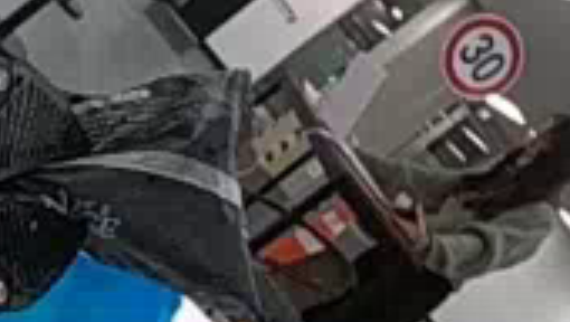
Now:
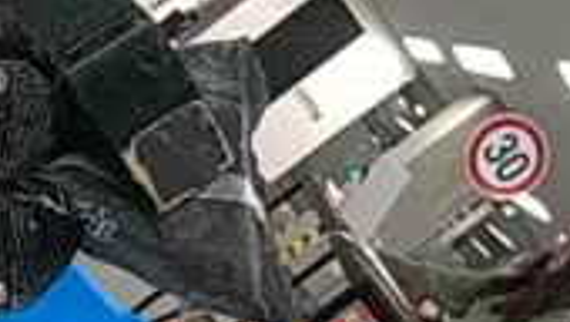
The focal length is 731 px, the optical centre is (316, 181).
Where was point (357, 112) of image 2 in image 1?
[333, 15]
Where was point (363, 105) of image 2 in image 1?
[340, 8]
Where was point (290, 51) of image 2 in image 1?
out of view
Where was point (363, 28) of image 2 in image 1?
out of view
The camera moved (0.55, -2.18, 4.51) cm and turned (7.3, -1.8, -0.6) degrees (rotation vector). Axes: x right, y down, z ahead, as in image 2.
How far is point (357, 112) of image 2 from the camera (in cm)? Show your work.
Same point in image 1: (333, 15)
Lens distortion: small
Corrected for the turn = (333, 15) rotated by (-7.3, 1.8, 0.6) degrees = (357, 111)
Disparity in y = 111 − 112 = -1 px, too small to triangulate
Depth by eye ≈ 678.5 cm
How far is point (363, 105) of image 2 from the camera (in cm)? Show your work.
Same point in image 1: (340, 8)
Lens distortion: small
Corrected for the turn = (340, 8) rotated by (-7.3, 1.8, 0.6) degrees = (364, 104)
Disparity in x = 364 − 363 = 1 px, too small to triangulate
Depth by eye ≈ 678.4 cm
